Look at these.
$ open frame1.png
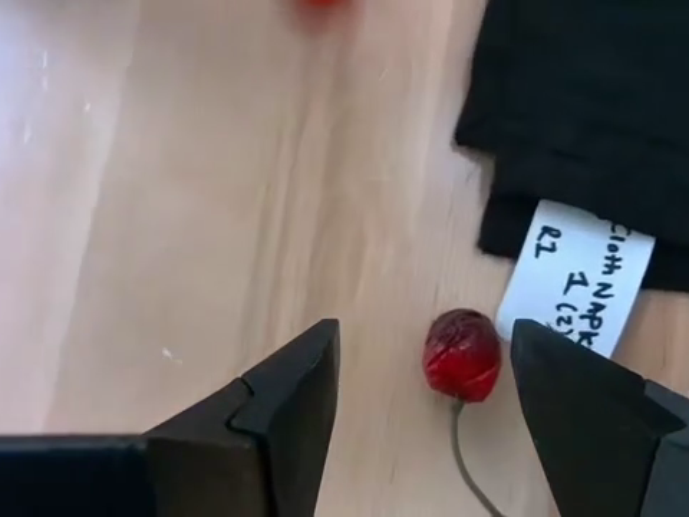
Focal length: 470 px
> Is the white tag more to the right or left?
right
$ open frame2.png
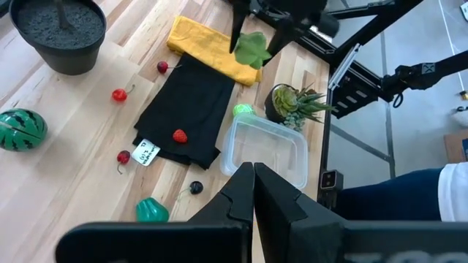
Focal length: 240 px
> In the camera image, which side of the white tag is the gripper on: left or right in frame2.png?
right
